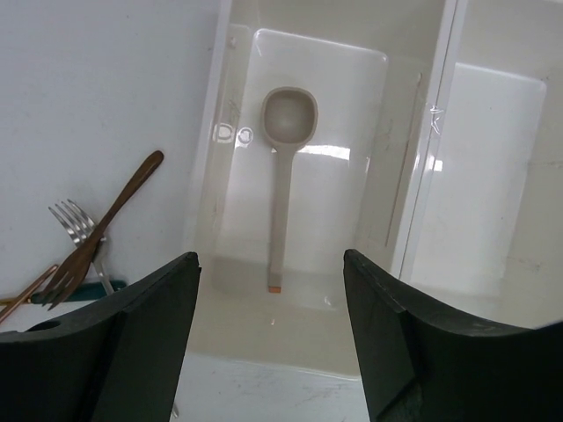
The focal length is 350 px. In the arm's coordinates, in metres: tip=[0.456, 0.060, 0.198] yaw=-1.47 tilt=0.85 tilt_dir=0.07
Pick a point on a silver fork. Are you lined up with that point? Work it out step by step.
Silver fork: pixel (79, 224)
Going straight down, the gripper lands at: (272, 230)
Offset right in the image ≈ -0.174 m
Offset up in the image ≈ 0.008 m
Image right, in the arm's axes = (cos(yaw), sin(yaw)) = (cos(-1.47), sin(-1.47)) = (0.101, -0.995)
Image up, in the arm's axes = (-sin(yaw), cos(yaw)) = (0.995, 0.101)
Move = offset right × image right + offset up × image up = -0.174 × (0.101, -0.995) + 0.008 × (0.995, 0.101) = (-0.010, 0.174) m
Goal = tip + move = (0.456, 0.060) + (-0.010, 0.174) = (0.446, 0.234) m
Length of the move = √((-0.010)² + 0.174²) = 0.174 m
Lined up (within 0.02 m)? 0.174 ≥ 0.02, so no
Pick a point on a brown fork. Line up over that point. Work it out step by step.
Brown fork: pixel (67, 279)
Going straight down, the gripper lands at: (272, 230)
Offset right in the image ≈ -0.185 m
Offset up in the image ≈ -0.041 m
Image right, in the arm's axes = (cos(yaw), sin(yaw)) = (cos(-1.47), sin(-1.47)) = (0.101, -0.995)
Image up, in the arm's axes = (-sin(yaw), cos(yaw)) = (0.995, 0.101)
Move = offset right × image right + offset up × image up = -0.185 × (0.101, -0.995) + (-0.041) × (0.995, 0.101) = (-0.059, 0.180) m
Goal = tip + move = (0.456, 0.060) + (-0.059, 0.180) = (0.397, 0.240) m
Length of the move = √((-0.059)² + 0.180²) = 0.189 m
Lined up before moving (within 0.02 m)? 0.189 ≥ 0.02, so no
